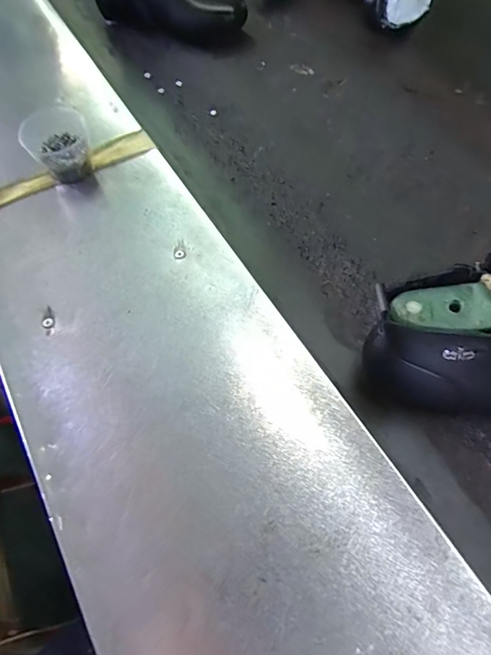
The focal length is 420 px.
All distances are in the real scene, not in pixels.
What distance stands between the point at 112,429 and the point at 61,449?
3.9 cm

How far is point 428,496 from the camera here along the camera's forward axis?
12.37 inches

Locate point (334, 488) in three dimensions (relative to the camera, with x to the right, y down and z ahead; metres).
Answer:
(0.063, 0.113, 0.293)

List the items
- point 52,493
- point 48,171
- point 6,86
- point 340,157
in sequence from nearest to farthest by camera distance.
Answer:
point 52,493, point 48,171, point 340,157, point 6,86

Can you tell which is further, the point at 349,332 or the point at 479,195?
the point at 479,195

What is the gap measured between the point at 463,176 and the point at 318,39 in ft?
1.047

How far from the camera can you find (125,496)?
29.5cm

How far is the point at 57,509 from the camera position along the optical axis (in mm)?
292

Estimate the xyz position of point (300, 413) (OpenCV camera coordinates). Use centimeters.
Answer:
(4.2, 6.6, 31.8)

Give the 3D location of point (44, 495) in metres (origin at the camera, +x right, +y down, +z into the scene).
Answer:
(-0.142, 0.119, 0.294)

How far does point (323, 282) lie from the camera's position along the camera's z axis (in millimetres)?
412

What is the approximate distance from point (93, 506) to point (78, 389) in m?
0.090

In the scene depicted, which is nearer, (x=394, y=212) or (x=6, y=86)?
(x=394, y=212)

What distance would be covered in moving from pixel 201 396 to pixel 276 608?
0.149 m

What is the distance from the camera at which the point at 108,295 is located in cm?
37.7

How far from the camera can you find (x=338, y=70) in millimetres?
569

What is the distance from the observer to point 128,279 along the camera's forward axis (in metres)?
0.387

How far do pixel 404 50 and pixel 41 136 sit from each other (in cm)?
50.0

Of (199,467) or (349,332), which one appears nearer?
(199,467)

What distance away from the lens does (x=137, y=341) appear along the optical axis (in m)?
0.354

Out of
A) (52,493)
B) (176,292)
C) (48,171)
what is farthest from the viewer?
(48,171)

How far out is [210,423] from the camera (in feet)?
1.035

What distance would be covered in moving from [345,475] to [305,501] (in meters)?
0.034
